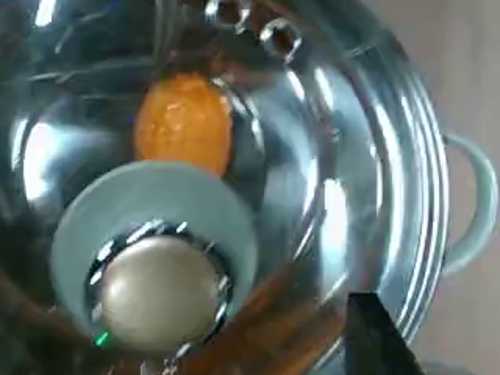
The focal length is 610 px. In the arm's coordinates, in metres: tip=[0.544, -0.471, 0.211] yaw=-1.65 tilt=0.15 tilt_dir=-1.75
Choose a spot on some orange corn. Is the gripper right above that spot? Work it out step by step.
Orange corn: at (182, 122)
Spot straight below the gripper: (169, 287)
Gap right in the picture ≈ 0.015 m
Gap up in the picture ≈ 0.024 m
Picture right, in the arm's axes = (cos(yaw), sin(yaw)) = (cos(-1.65), sin(-1.65)) = (-0.079, -0.997)
Picture up, in the arm's axes = (-sin(yaw), cos(yaw)) = (0.997, -0.079)
Move = gap right * picture right + gap up * picture up = 0.015 * (-0.079, -0.997) + 0.024 * (0.997, -0.079) = (0.023, -0.017) m
Goal = tip + move = (0.544, -0.471) + (0.023, -0.017) = (0.567, -0.488) m
Distance to move = sqrt(0.023^2 + (-0.017)^2) = 0.029 m
Lined up (within 0.02 m)? 0.029 >= 0.02, so no
